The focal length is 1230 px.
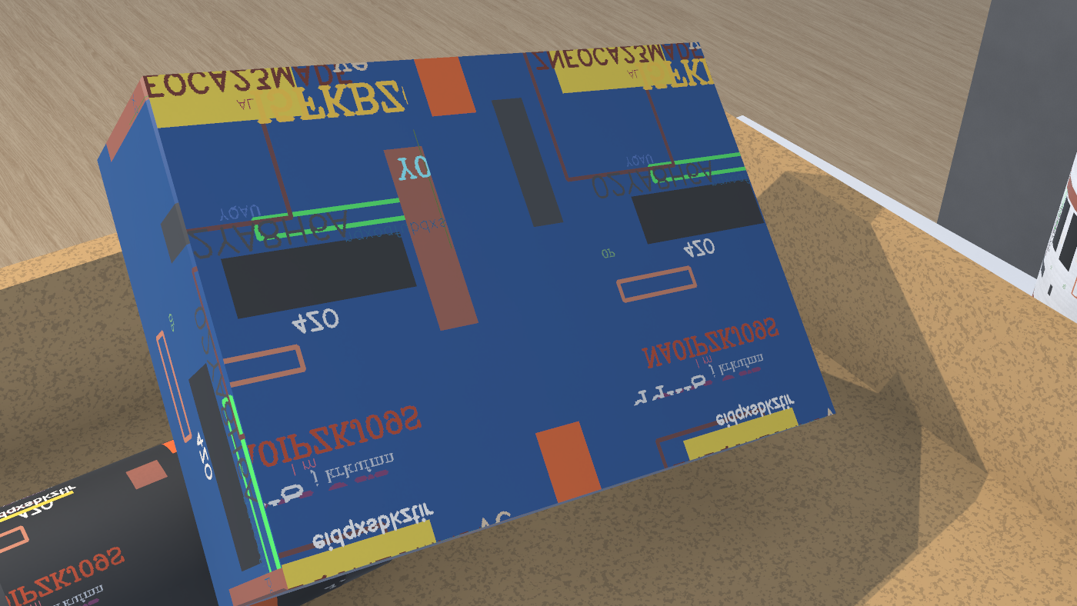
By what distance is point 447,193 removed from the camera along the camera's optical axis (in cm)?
37.3

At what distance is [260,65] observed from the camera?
2.82 meters

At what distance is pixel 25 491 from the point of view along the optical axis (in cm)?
46.0

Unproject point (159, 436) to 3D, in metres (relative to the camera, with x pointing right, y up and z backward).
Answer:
(-0.149, -0.052, -0.485)

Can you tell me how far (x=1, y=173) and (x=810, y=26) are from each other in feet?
6.15

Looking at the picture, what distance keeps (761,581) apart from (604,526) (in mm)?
59

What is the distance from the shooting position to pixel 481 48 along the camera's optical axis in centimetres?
290.2

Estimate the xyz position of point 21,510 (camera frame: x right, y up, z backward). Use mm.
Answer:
(-153, -61, -365)

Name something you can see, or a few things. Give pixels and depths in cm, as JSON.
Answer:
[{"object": "box", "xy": [444, 294], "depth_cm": 36.1}]

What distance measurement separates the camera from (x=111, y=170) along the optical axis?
36.8 cm

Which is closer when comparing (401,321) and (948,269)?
(401,321)

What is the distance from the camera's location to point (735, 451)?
48.2 centimetres

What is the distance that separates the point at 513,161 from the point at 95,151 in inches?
90.57

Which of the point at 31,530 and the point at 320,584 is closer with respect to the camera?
the point at 31,530

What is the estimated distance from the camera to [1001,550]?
1.453 ft

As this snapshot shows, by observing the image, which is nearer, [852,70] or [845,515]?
[845,515]

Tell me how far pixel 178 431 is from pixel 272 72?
0.11 m

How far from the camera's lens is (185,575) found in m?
0.36
